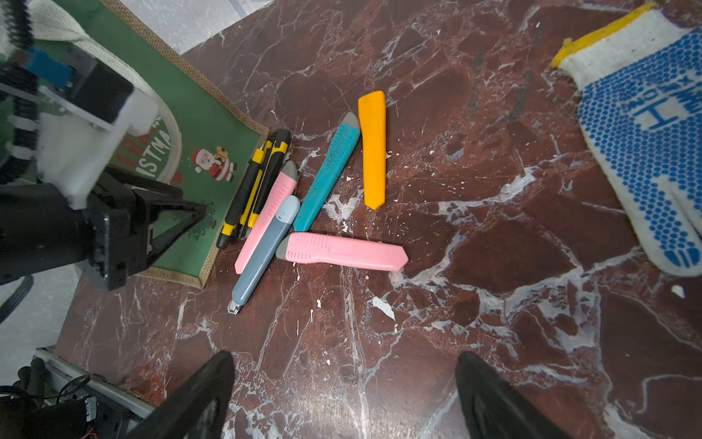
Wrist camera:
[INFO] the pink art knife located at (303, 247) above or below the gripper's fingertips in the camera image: above
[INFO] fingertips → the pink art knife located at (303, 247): 200 millimetres
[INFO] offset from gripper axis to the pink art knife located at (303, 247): left by 48 millimetres and down by 67 millimetres
